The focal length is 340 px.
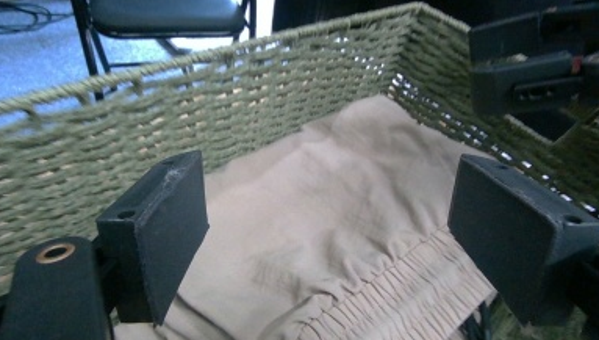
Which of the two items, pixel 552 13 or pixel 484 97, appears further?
pixel 552 13

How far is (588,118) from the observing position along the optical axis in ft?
0.846

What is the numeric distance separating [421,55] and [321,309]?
26.5cm

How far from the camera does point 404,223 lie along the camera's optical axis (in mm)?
235

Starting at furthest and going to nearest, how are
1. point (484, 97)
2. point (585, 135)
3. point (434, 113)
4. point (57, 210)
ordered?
point (434, 113)
point (585, 135)
point (57, 210)
point (484, 97)

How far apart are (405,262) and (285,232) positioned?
3.15 inches

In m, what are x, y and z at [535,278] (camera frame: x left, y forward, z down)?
(-0.050, 0.072, 0.023)

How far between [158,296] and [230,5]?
96.1 cm

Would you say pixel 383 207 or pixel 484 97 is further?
pixel 383 207

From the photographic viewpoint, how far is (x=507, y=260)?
80mm

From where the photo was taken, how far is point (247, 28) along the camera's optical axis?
92.5cm

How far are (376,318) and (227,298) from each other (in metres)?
0.080

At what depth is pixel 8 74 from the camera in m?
1.188

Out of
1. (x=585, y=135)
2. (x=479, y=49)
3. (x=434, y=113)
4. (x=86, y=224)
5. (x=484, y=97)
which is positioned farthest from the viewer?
(x=434, y=113)

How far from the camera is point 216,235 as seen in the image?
0.715 feet

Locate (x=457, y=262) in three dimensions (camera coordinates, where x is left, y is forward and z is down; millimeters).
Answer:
(-101, 217, 59)

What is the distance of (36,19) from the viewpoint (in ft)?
4.740

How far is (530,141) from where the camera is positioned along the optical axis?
29.4 centimetres

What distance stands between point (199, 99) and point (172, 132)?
1.03 inches

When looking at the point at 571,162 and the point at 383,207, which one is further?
the point at 571,162

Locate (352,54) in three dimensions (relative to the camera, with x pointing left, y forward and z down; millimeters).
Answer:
(-46, 290, -100)

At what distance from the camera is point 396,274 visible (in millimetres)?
206

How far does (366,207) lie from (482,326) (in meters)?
0.100
